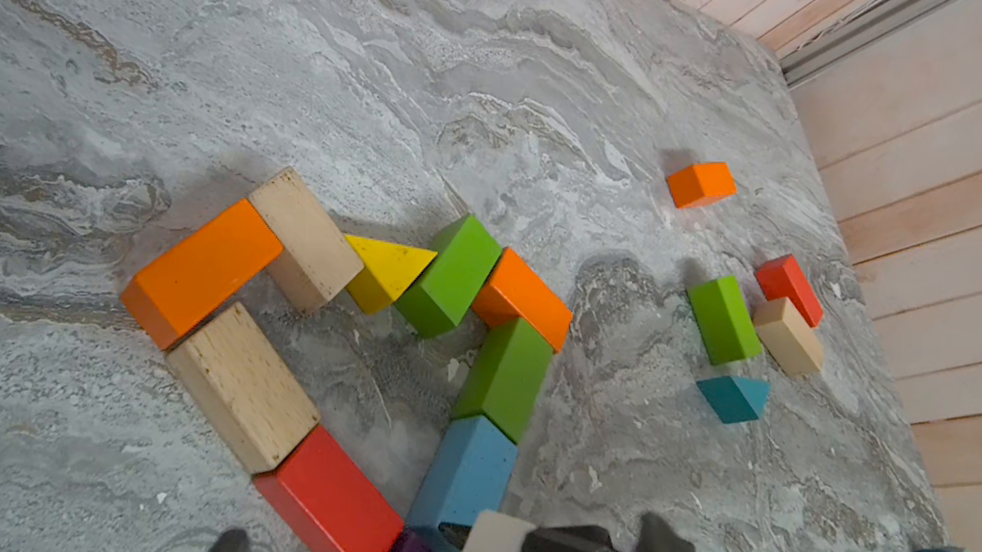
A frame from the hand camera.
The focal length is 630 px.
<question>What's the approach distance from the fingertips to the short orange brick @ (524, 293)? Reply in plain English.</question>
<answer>It's 0.236 m.</answer>
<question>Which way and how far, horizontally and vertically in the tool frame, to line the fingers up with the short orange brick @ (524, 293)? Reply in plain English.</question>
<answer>Move 0.046 m to the right and 0.128 m down.</answer>
